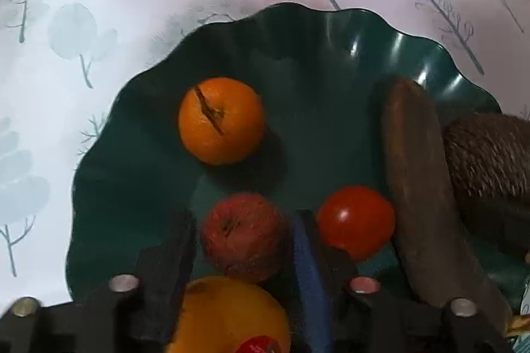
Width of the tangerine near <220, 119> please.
Around 1.5 in across.
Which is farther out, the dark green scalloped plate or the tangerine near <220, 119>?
the dark green scalloped plate
